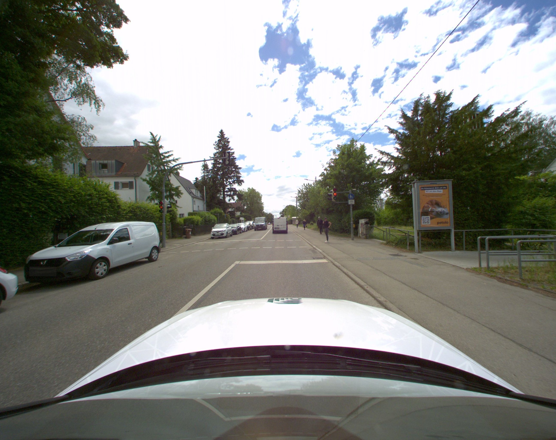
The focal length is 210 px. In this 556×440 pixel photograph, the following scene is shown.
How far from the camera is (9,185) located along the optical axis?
710 centimetres

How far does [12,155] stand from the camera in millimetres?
6858

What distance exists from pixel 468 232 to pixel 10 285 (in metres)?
14.2

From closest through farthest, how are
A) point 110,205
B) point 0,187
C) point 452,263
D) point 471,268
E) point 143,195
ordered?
point 471,268 < point 452,263 < point 0,187 < point 110,205 < point 143,195

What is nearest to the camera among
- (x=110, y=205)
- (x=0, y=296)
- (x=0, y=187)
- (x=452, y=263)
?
(x=0, y=296)

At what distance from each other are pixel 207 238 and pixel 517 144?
22.2 meters

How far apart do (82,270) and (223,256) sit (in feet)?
15.4

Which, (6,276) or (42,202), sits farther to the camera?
(42,202)

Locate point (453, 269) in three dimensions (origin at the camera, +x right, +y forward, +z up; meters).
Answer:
(4.82, 5.85, -1.39)

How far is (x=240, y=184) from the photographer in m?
55.8

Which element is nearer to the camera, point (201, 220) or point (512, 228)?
point (512, 228)

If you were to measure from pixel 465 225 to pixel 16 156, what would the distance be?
17188 mm

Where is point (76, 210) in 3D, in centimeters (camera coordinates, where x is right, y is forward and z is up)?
(-922, 934, 35)

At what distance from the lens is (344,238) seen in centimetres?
1550

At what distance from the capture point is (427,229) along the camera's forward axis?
9980mm

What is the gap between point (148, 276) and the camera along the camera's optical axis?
20.7 ft

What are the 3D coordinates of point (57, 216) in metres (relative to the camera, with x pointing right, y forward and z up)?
(-9.35, 8.67, 0.10)

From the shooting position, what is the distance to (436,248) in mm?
8998

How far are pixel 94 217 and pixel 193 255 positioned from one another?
5448 millimetres

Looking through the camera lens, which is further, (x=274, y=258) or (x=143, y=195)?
(x=143, y=195)

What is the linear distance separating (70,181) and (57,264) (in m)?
5.53

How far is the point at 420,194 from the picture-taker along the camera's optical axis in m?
8.60

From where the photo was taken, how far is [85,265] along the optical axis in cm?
604
